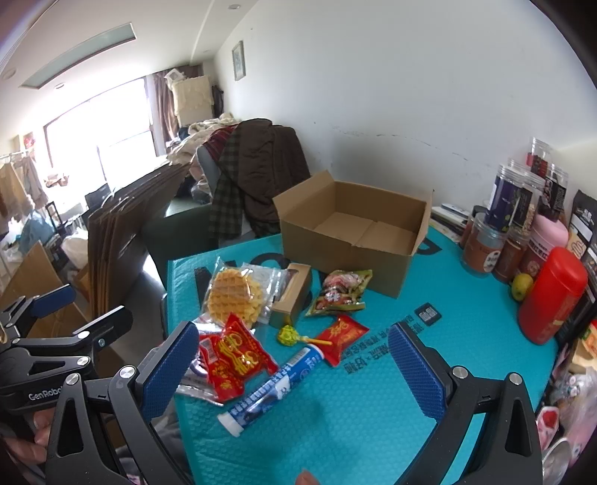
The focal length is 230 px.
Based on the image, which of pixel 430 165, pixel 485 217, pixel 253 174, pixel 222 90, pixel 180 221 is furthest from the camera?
pixel 222 90

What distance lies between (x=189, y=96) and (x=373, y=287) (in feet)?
10.036

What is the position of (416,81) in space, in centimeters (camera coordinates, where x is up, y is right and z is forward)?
(51.7, 36.3, 46.7)

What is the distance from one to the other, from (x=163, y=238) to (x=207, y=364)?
3.141 ft

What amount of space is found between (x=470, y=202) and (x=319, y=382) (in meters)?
0.601

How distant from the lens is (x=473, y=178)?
45.7cm

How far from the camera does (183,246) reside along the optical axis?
3.443 feet

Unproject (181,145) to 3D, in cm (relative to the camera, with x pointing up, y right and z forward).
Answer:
(93.0, -97.0, 162.9)

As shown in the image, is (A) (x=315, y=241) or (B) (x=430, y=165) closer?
(A) (x=315, y=241)

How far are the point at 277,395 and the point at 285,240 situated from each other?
10.72 inches

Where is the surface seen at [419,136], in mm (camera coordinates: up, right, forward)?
(362, 383, 564)

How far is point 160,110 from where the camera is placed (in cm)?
234.3

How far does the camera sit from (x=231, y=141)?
0.813 m

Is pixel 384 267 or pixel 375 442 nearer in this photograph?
pixel 375 442

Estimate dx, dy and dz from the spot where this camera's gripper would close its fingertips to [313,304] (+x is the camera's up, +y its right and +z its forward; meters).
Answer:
(-0.037, 0.026, 0.203)

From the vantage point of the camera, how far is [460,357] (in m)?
0.239

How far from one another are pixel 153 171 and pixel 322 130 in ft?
3.140

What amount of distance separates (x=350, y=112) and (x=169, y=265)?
2.766 feet

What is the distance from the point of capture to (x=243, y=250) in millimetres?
475

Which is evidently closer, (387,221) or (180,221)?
(387,221)

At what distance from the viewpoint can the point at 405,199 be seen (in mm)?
469

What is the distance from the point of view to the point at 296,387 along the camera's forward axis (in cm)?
24.5

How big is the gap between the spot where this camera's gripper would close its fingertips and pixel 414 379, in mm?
74

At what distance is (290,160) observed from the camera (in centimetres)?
95.8

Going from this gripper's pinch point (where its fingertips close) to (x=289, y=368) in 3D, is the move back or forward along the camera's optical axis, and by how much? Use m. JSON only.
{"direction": "forward", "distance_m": 0.110}

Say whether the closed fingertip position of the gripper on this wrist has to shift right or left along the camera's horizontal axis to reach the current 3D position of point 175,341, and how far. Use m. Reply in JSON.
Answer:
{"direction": "left", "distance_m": 0.053}

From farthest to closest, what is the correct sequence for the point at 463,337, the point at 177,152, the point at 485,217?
the point at 177,152 > the point at 485,217 > the point at 463,337
